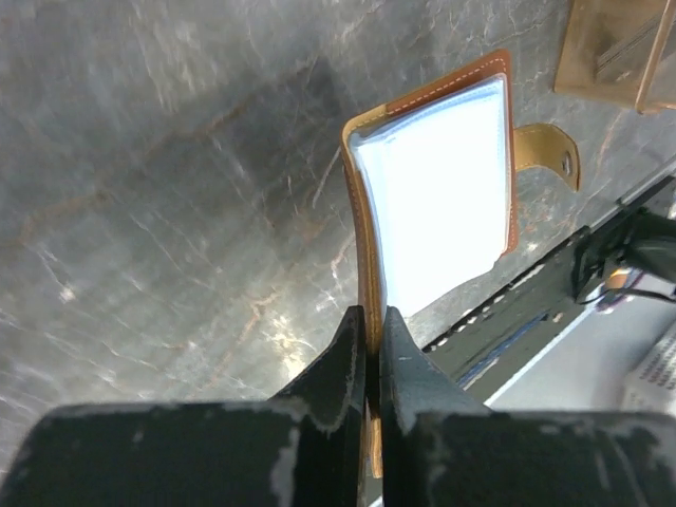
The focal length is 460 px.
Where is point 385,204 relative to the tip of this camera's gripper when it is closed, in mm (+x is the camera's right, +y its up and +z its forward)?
(5, 37, 19)

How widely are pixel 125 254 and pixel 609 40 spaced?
308 mm

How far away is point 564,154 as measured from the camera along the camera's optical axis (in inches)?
7.70

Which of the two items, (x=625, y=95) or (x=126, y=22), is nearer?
(x=126, y=22)

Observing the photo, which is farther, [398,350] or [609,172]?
[609,172]

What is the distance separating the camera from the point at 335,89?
0.211 m

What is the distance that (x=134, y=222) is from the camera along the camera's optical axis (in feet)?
0.605

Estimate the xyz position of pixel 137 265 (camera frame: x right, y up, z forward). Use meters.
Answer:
(-0.080, -0.005, 0.192)

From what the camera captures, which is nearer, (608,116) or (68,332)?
(68,332)

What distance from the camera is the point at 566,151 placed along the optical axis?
19.4 cm

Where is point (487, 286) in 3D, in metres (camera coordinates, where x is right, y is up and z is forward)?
(0.119, -0.026, 0.353)

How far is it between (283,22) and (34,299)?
0.141m

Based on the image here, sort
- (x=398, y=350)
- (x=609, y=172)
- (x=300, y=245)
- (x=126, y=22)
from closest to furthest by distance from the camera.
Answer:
1. (x=398, y=350)
2. (x=126, y=22)
3. (x=300, y=245)
4. (x=609, y=172)

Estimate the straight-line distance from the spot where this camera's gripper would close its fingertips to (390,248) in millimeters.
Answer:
40

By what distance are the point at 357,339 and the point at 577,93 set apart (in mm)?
291

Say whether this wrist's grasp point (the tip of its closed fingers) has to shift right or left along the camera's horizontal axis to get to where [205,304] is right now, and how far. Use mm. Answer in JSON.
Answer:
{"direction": "left", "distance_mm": 72}

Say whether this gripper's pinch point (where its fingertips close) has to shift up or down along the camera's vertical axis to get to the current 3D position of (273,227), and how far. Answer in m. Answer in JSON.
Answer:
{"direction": "up", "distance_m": 0.031}

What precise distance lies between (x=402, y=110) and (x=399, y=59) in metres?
0.079

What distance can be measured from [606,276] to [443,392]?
474 mm

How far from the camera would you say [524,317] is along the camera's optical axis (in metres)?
0.411

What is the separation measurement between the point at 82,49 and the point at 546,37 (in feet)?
0.856

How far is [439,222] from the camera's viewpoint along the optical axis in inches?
7.44

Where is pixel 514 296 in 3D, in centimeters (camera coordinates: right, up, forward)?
(15.5, -3.7, 38.5)

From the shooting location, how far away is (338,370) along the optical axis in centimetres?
8.9

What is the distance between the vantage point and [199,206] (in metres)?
0.196

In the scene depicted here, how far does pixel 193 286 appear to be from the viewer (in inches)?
8.22

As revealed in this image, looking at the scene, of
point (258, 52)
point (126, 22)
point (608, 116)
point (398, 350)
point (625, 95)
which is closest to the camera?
point (398, 350)
